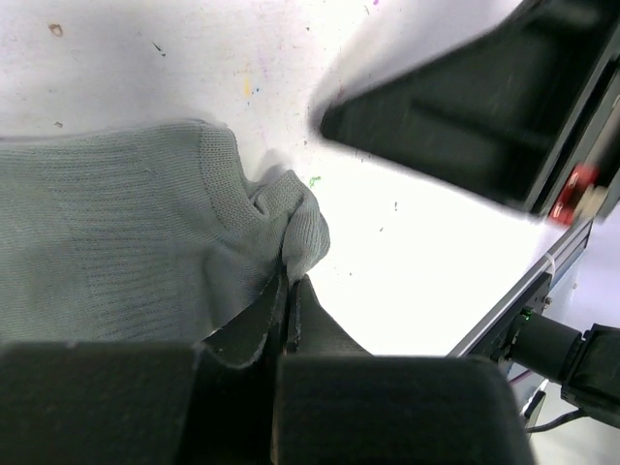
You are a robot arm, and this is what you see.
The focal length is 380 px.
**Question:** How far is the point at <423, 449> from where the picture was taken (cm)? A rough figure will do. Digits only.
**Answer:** 3

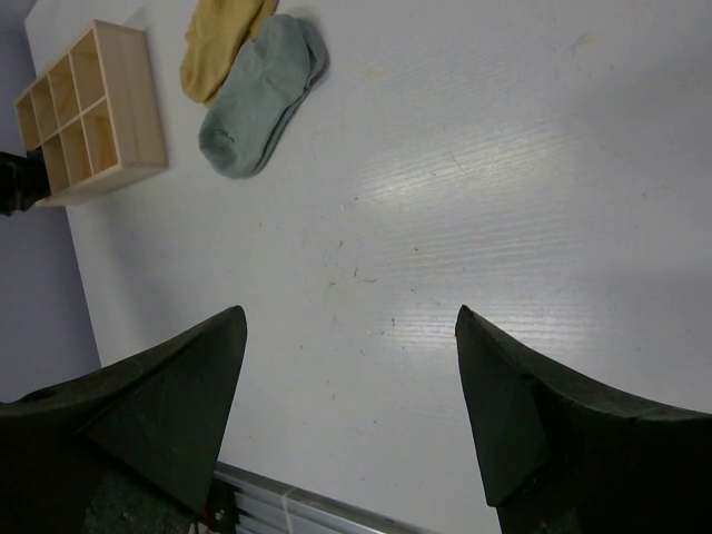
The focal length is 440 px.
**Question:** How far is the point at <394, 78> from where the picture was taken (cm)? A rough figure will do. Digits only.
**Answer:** 32

